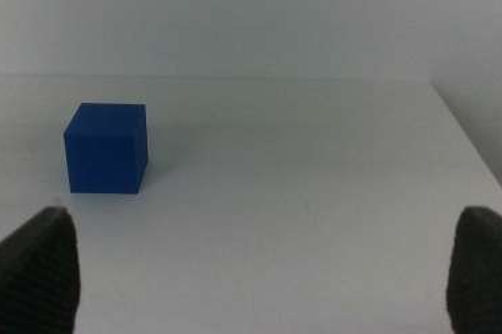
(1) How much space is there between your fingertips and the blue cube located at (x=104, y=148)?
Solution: 33.3 centimetres.
